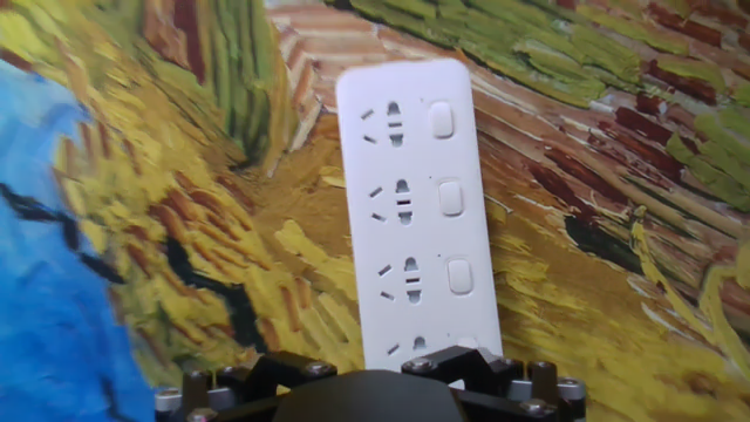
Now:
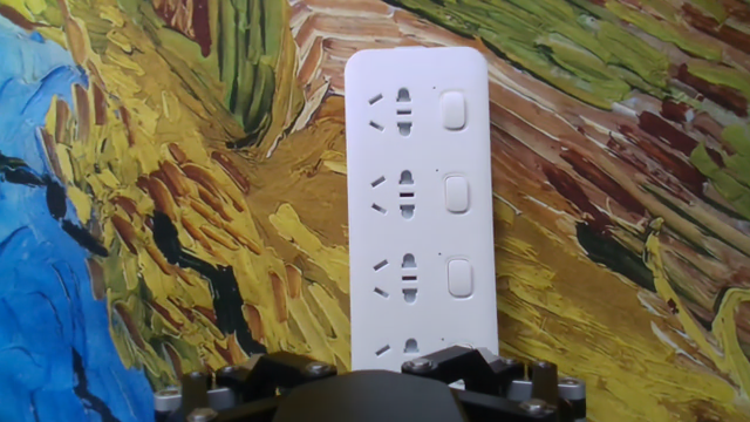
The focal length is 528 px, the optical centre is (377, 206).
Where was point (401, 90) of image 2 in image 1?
[390, 104]
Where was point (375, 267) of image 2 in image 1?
[380, 273]
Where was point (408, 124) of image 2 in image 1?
[399, 136]
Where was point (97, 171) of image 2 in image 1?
[108, 204]
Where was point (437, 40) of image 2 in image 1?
[420, 53]
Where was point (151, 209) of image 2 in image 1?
[163, 235]
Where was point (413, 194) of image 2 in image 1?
[409, 201]
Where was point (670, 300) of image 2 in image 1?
[659, 282]
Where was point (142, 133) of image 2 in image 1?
[148, 163]
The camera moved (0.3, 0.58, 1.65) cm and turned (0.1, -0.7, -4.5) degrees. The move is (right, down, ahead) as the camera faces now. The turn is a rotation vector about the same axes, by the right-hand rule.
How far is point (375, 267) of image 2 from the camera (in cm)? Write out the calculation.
In image 1: (380, 273)
Lens distortion: small
Without the rotation = (380, 273) rotated by (-0.1, 0.7, 4.5) degrees = (381, 274)
Parallax in y = 274 - 267 = 7 px, too small to triangulate
Estimated depth: about 26.1 cm
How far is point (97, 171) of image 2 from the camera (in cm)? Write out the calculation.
In image 1: (108, 204)
Lens distortion: small
Without the rotation = (108, 204) rotated by (-0.1, 0.7, 4.5) degrees = (117, 184)
Parallax in x = 117 - 97 = 20 px
Pixels from centre = 117 - 377 = -260 px
Depth = (focal length * move right - pixels from centre * move ahead) / parallax = (528 * 0.3 - (-260) * 1.65) / 20 = (158.4 - (-429)) / 20 = 587.4 / 20 = 29.4 cm
